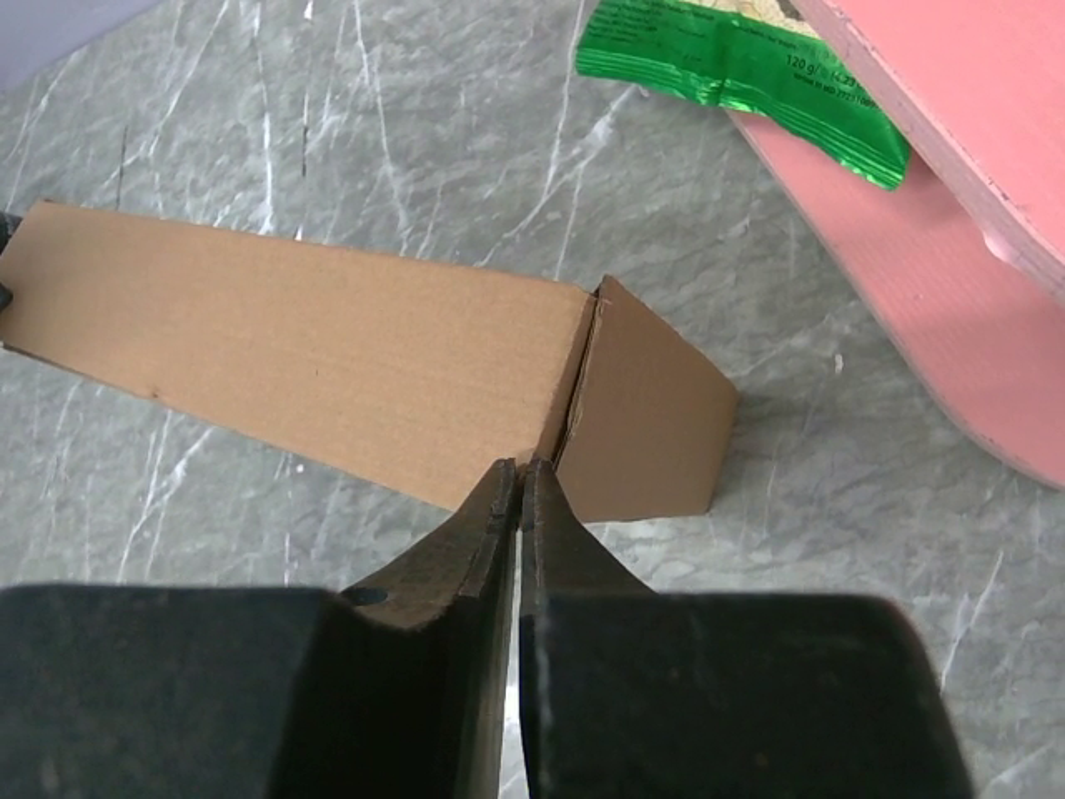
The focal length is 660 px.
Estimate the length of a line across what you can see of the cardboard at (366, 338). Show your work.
Physical span ≈ 6.2 cm
Edges: (349, 471), (378, 253)
Span in pixels = √((378 − 349)² + (471 − 253)²) = 220 px
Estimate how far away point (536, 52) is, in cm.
40.3
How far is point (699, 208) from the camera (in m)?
0.340
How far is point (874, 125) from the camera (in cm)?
23.1
